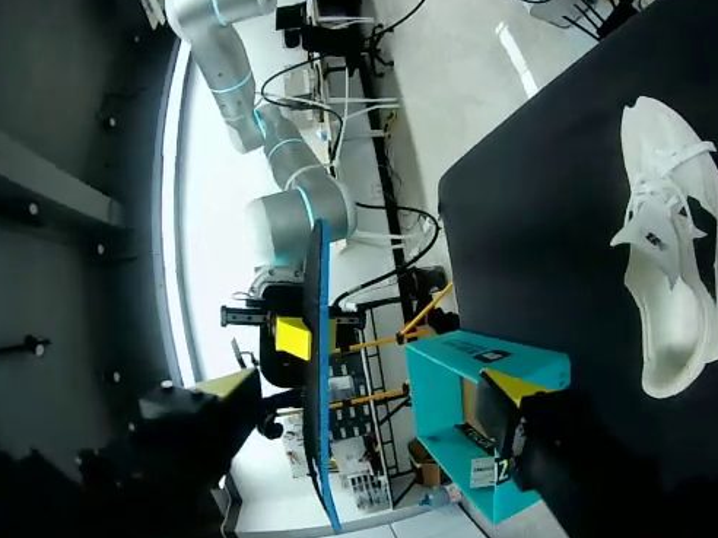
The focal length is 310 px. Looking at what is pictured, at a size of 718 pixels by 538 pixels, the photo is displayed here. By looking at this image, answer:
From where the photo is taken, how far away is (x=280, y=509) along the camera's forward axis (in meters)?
2.800

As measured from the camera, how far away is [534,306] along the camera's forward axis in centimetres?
47.4

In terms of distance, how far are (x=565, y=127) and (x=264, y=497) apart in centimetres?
440.7

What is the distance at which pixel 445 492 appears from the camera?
8.139 ft

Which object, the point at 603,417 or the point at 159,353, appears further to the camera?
the point at 159,353

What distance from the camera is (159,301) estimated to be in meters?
2.570

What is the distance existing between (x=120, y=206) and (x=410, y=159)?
3.111m

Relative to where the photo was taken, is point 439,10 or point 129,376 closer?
point 439,10

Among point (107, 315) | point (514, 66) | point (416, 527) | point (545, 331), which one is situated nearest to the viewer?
point (545, 331)

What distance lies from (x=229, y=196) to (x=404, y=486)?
3.908 m

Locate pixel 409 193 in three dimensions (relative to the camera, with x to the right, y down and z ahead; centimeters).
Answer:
(50.0, -75.6, 297.4)

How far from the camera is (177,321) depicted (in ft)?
8.778

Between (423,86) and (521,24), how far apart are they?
4.104ft

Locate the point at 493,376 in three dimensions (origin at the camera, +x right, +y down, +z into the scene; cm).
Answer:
(4.5, 3.7, 9.2)

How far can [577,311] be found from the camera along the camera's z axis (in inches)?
14.69

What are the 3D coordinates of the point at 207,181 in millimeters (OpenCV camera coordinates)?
(-1688, -970, 3040)

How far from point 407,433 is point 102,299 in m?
3.781

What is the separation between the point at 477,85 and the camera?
1522 millimetres

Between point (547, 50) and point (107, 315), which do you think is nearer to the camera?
point (547, 50)

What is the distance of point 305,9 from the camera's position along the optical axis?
3.094 meters

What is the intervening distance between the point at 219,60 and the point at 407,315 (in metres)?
3.122

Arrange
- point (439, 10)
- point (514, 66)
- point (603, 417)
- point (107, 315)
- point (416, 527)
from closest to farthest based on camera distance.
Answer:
1. point (603, 417)
2. point (514, 66)
3. point (439, 10)
4. point (416, 527)
5. point (107, 315)

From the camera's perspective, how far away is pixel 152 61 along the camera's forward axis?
104.21 inches
